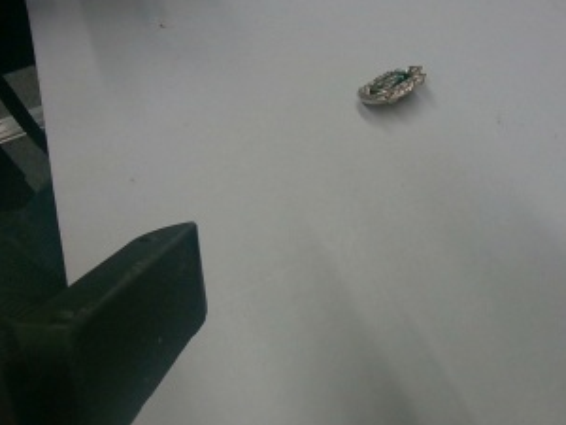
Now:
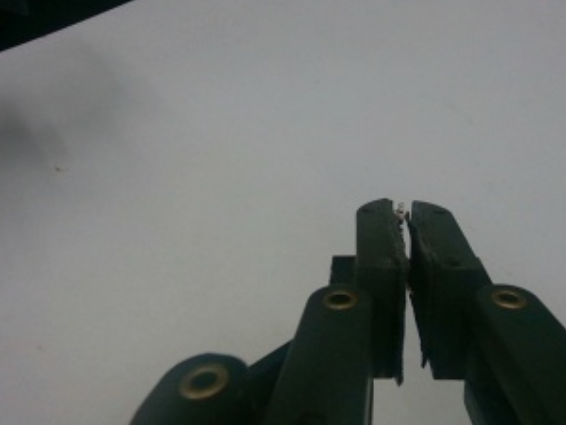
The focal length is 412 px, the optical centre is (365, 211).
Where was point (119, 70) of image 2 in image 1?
out of view
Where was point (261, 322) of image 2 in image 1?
[349, 197]
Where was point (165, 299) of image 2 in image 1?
[253, 159]
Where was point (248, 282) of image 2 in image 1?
[339, 157]
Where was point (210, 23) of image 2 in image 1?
out of view
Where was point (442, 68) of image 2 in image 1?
out of view
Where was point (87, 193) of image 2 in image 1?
[186, 51]
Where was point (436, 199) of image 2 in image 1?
[554, 111]
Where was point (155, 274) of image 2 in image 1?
[246, 135]
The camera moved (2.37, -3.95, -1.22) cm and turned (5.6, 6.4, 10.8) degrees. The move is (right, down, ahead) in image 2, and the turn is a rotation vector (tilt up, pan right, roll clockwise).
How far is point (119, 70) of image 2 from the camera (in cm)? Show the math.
Same point in image 1: out of view, so can't triangulate
Estimated depth ≈ 34.9 cm
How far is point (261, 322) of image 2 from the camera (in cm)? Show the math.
Same point in image 1: (349, 197)
Lens distortion: small
Without the rotation = (349, 197) rotated by (-5.6, -6.4, -10.8) degrees = (304, 245)
Parallax in y = 245 - 322 = -77 px
Pixels from centre = 245 - 211 = 34 px
Depth = (focal length × move down - pixels from centre × move ahead) / parallax = (412 × (-3.95) - 34 × (-1.22)) / (-77) = (-1627.4 - (-41.48)) / (-77) = -1585.92 / (-77) = 20.6 cm
